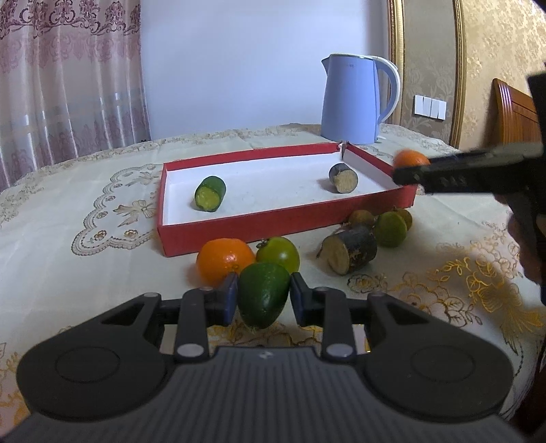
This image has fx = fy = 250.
What's the camera's distance to point (130, 110)? No need to be exact.
It's about 114 cm away.
Please compute the straight-line distance between point (470, 270) and point (333, 408). No need to be exact.
I'd say 23 cm.
depth of point (341, 427)
No need to be exact.
About 3 cm.
